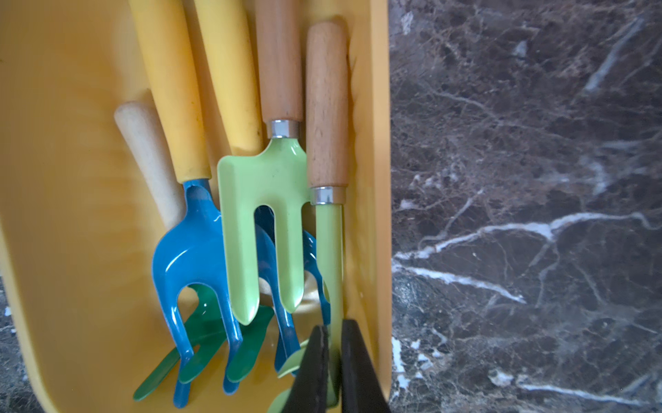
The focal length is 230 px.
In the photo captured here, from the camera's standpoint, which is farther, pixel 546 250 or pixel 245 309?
pixel 546 250

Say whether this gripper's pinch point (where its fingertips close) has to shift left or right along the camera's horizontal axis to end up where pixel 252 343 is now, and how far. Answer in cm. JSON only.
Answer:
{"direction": "left", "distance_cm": 4.7}

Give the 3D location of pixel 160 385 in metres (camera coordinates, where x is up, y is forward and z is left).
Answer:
(-0.094, 0.130, 0.094)

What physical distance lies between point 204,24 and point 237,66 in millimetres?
24

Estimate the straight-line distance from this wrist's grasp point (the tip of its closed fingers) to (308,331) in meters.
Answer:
0.061

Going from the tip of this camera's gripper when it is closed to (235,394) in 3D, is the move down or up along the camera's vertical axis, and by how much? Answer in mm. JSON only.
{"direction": "down", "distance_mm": 46}

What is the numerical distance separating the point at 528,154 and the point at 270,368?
0.655ft

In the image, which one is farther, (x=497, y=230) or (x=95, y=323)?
(x=497, y=230)

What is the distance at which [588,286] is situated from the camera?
15.3 centimetres

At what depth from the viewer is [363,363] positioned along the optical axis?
7.2 cm

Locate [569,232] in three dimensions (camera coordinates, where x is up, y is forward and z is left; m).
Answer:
(-0.015, 0.149, -0.156)

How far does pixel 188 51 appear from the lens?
0.122 meters

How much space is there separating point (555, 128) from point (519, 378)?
16.0 cm

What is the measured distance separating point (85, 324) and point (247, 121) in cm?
12.9

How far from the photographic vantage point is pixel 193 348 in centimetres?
13.2

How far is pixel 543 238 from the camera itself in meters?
0.150

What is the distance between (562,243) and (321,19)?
19.8cm

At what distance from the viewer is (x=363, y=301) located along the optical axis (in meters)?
0.103

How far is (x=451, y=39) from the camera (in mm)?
137

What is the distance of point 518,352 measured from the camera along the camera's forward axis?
162 millimetres

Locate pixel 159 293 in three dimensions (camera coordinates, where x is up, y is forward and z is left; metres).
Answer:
(-0.045, 0.130, 0.095)

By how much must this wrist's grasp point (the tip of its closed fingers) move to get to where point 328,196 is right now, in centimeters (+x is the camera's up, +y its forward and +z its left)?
(5.6, 1.3, 0.5)

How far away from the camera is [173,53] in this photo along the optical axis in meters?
0.118

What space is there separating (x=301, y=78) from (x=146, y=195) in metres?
0.119
